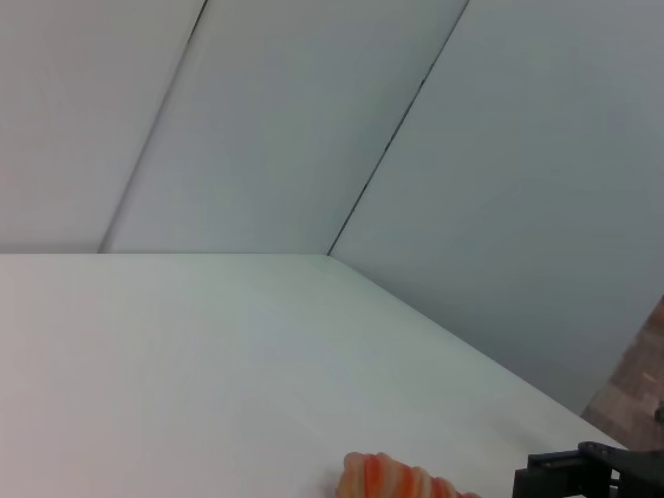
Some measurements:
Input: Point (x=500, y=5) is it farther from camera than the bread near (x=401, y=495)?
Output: yes
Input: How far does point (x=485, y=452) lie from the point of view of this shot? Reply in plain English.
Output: From where the picture was taken, point (x=485, y=452) is about 54.4 centimetres away.
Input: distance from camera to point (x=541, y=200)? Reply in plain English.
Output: The range from the camera to point (x=541, y=200) is 79.0 centimetres.
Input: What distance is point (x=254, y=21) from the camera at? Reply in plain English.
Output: In this image, the depth of point (x=254, y=21) is roughly 54.3 centimetres.
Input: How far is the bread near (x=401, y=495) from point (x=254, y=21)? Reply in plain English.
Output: distance from the bread near (x=401, y=495) to point (x=254, y=21) is roughly 35.8 centimetres
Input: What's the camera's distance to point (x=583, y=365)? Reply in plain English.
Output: Point (x=583, y=365) is at a depth of 79.9 centimetres.
